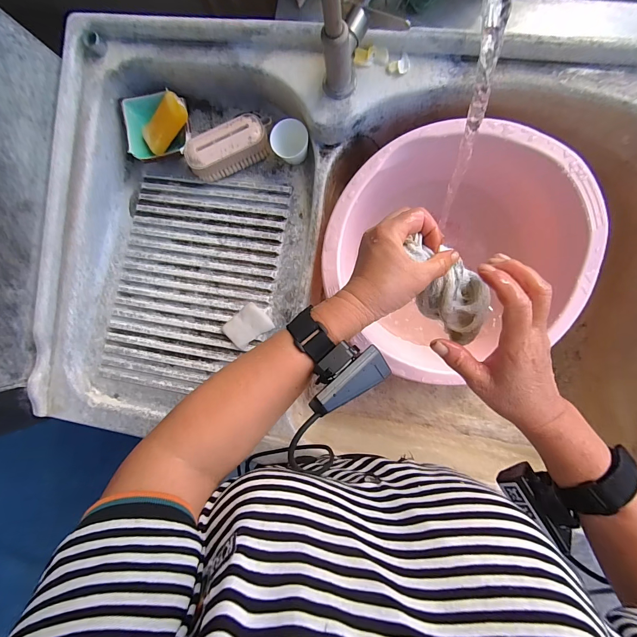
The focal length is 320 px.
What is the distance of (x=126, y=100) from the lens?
1.552ft

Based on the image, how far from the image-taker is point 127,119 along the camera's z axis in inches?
18.89

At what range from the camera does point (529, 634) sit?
0.536 feet

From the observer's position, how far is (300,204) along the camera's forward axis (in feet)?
1.59

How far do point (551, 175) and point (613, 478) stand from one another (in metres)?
0.35

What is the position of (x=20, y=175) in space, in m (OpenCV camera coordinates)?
(-0.389, -0.186, 0.422)

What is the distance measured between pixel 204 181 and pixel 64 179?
18.8 cm

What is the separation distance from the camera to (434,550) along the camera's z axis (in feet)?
0.66

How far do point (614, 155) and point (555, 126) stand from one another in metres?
0.09

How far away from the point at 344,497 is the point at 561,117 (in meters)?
0.53

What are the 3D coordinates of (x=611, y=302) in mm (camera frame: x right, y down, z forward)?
(432, -24, 476)

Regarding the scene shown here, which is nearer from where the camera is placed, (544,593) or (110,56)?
(544,593)

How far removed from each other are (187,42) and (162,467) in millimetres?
519

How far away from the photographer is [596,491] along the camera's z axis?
10.24 inches

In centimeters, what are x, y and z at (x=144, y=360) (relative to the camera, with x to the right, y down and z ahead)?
(-26.0, 6.2, 48.2)

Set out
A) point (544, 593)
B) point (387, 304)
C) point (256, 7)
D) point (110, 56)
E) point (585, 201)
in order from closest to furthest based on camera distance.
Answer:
point (544, 593)
point (387, 304)
point (585, 201)
point (110, 56)
point (256, 7)

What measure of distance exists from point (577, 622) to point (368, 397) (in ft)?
1.33

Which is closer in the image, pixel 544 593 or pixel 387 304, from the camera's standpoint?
pixel 544 593

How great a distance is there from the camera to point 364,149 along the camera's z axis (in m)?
0.48

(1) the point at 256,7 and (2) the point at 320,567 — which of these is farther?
(1) the point at 256,7

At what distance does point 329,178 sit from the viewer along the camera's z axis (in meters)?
0.47

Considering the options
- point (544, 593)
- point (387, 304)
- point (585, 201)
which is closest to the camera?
point (544, 593)

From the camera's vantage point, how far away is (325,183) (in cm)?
45.5
